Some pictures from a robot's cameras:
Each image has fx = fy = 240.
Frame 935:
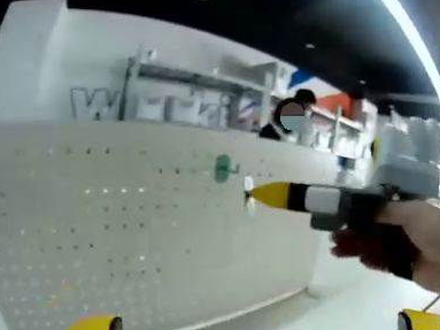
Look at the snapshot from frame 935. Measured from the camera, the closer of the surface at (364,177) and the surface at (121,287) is the surface at (121,287).
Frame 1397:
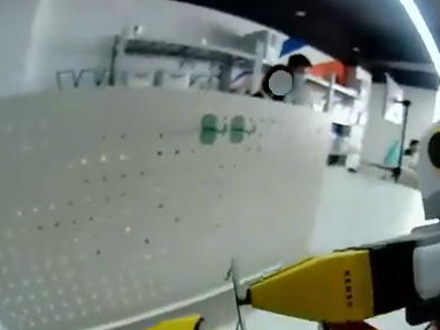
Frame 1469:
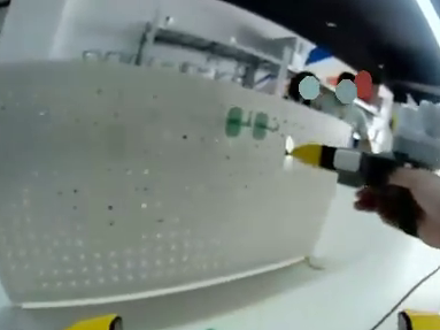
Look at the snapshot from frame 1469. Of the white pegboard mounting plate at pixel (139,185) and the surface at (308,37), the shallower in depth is the white pegboard mounting plate at pixel (139,185).
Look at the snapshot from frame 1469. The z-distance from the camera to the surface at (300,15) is 274.1 cm.
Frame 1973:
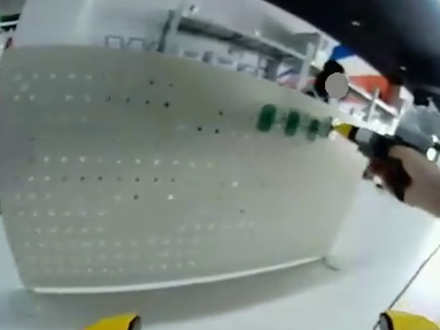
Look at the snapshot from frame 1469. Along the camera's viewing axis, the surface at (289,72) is 283.5 cm out.
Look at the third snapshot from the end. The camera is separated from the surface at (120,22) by 227.1 cm.
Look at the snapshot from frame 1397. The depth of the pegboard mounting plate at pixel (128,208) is 31.8 cm.
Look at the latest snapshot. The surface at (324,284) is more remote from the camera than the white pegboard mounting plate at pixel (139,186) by 14.5 cm.
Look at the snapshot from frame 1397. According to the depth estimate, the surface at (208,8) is 275.8 cm from the camera.
